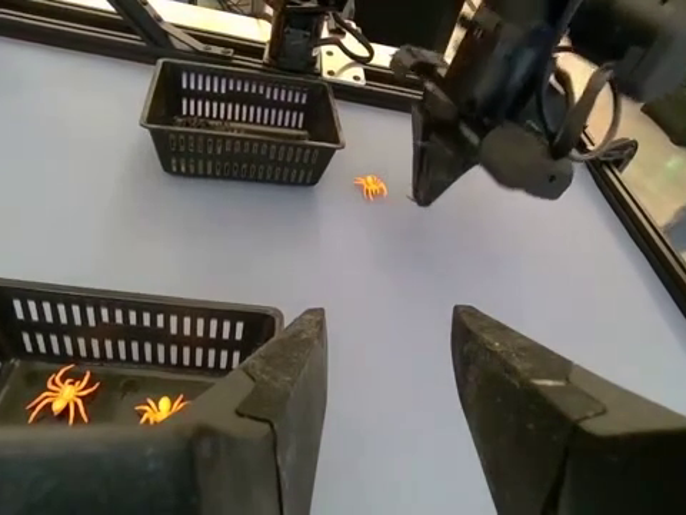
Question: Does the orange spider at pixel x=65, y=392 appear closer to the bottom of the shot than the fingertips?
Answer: Yes.

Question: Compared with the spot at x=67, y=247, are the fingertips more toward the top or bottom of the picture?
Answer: The fingertips are nearer the bottom of the picture than the spot at x=67, y=247.

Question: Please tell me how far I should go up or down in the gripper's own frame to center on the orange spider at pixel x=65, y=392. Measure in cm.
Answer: Move 9.5cm down.

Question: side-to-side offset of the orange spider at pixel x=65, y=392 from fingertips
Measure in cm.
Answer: I'd say 15.4cm to the left.

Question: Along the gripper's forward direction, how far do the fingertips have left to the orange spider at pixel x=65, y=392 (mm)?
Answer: 103mm or so.

